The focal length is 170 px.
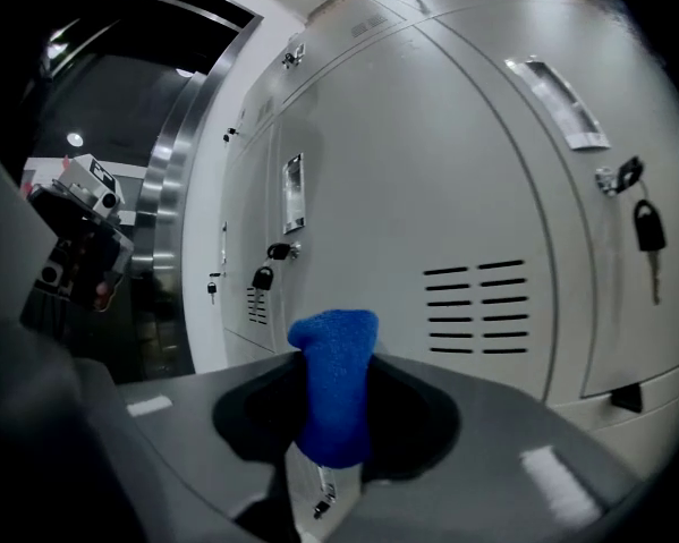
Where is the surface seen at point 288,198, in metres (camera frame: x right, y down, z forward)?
(-0.067, -0.096, 0.210)

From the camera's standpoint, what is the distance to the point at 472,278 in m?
0.09

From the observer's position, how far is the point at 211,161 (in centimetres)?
41.6

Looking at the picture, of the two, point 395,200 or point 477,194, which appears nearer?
point 477,194

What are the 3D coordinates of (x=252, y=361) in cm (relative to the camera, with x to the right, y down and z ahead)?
(-16.8, 17.4, 28.8)

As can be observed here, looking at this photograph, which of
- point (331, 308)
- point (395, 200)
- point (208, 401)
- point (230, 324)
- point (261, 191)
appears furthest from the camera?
point (230, 324)

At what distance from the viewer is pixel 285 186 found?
0.708ft

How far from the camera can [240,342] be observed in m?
0.32

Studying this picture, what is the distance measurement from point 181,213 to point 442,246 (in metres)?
0.57

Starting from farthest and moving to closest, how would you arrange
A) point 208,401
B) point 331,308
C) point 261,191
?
point 261,191, point 331,308, point 208,401

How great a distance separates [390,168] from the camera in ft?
0.40

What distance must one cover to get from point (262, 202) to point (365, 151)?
19.3cm

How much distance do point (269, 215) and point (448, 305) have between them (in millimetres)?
249

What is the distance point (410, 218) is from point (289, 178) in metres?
0.18

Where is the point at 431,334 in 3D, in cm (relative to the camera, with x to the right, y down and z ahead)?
(6.3, 4.3, 10.5)

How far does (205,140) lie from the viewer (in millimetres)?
394

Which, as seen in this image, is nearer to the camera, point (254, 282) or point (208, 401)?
point (208, 401)

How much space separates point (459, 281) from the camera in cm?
9.5

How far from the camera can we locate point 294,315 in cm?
20.0

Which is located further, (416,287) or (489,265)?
(416,287)

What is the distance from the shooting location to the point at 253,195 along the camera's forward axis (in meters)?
0.28

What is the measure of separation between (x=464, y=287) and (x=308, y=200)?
171 mm

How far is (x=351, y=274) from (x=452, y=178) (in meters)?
0.10
